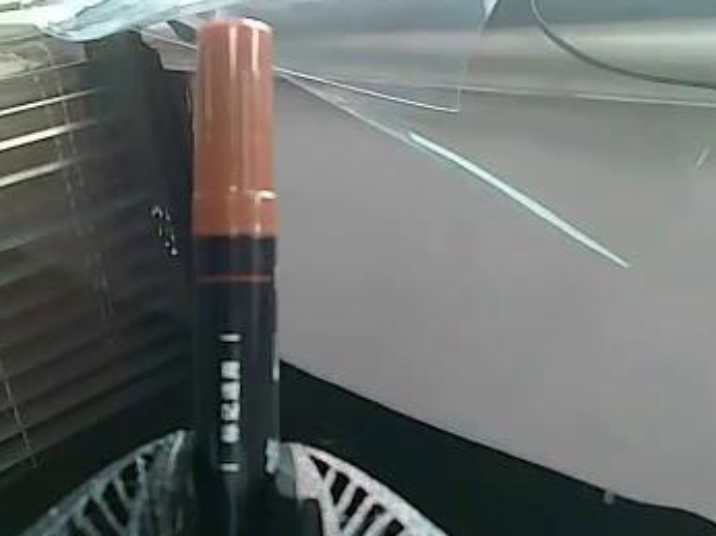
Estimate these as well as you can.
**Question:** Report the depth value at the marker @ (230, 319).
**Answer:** 0.133 metres, roughly.

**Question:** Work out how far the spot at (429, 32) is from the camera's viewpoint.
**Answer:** Looks like 0.459 metres.

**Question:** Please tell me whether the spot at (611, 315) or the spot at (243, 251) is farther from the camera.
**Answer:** The spot at (611, 315), it's more distant.

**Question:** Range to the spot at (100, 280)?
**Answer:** I'd estimate 0.721 metres.

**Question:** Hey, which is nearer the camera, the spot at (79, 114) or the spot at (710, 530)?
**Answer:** The spot at (710, 530), I think.

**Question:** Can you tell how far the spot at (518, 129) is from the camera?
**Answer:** It's about 0.474 metres away.

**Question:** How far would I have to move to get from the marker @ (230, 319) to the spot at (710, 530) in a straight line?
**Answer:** I'd say 0.486 metres.

